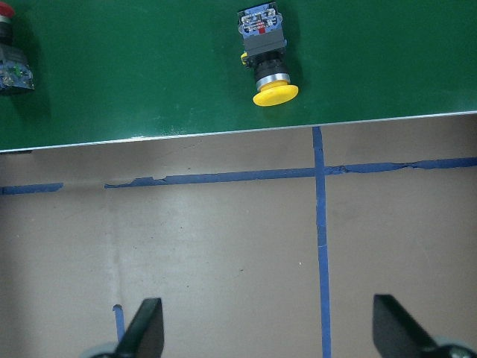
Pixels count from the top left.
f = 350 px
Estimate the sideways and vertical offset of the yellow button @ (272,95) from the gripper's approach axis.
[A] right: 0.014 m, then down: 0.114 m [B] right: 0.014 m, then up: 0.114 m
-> [B]
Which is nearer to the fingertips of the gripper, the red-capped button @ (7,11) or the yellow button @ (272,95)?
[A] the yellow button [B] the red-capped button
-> [A]
